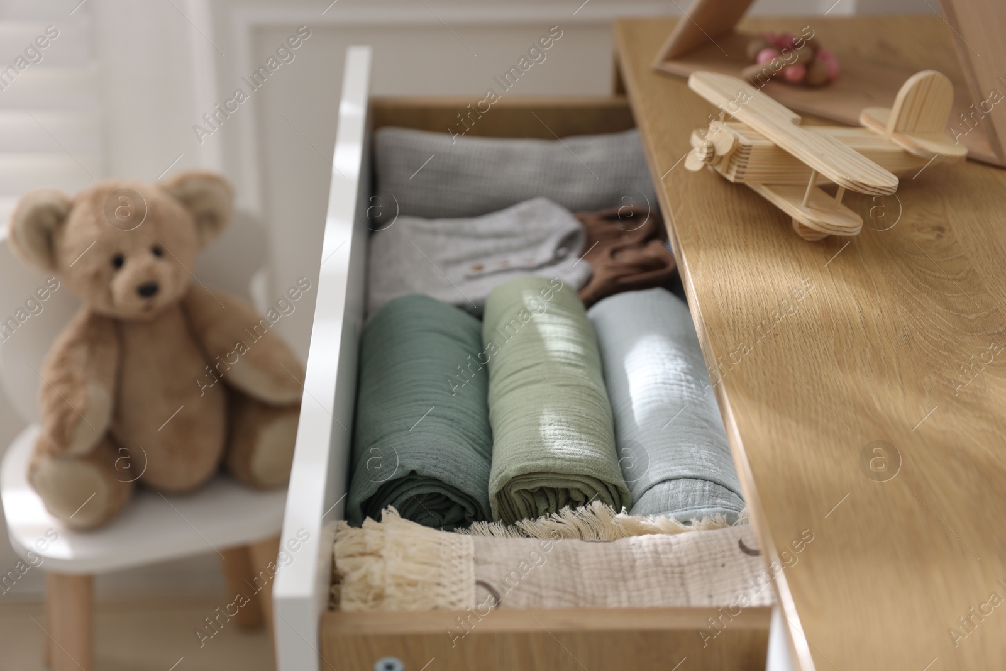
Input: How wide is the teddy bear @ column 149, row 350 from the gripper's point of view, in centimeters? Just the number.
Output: 24.1
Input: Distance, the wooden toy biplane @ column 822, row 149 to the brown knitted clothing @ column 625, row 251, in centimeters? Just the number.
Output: 31.3
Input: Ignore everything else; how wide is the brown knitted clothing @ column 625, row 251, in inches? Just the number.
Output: 4.3
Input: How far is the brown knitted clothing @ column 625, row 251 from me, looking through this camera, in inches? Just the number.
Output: 50.6
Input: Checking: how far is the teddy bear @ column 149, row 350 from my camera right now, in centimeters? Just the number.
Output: 142.4
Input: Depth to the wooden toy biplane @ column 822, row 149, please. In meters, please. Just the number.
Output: 1.003
